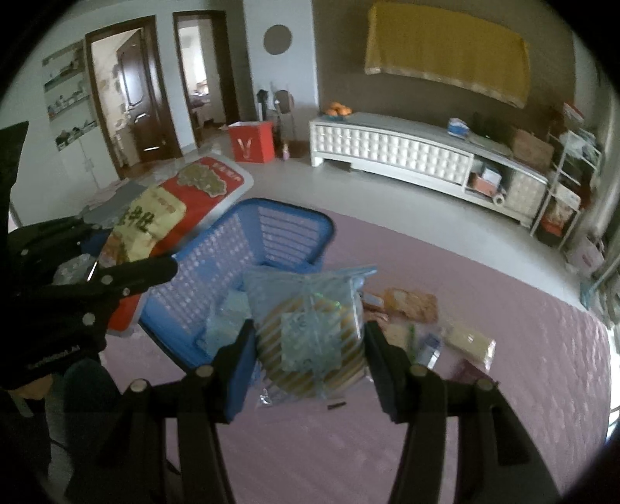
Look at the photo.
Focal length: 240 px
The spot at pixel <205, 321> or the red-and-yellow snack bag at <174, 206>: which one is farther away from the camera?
Probably the spot at pixel <205, 321>.
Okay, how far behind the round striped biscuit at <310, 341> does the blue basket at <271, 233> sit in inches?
That's about 12.0 in.
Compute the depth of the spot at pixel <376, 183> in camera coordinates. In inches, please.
The spot at pixel <376, 183> sits about 59.6 in away.
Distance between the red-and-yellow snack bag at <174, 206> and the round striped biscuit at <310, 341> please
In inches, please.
Somewhere around 3.9 in.
